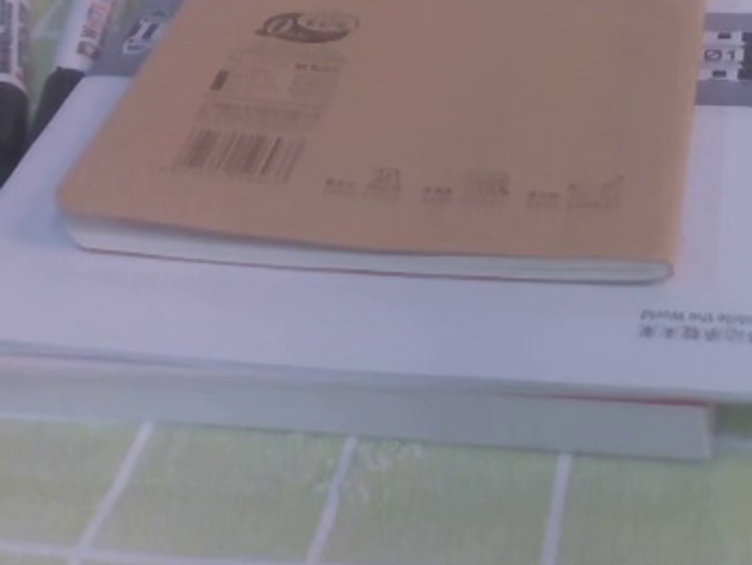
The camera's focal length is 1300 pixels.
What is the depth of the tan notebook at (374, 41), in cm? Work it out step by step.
Real span ≈ 14.3 cm
Edge pixels: (166, 31), (700, 58)
Span in pixels = √((700 − 166)² + (58 − 31)²) = 535 px
Depth = focal length × real span / span in pixels = 1300 × 14.3 / 535 = 34.7 cm
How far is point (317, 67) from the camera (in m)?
0.34
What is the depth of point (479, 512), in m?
0.27
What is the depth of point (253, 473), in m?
0.28
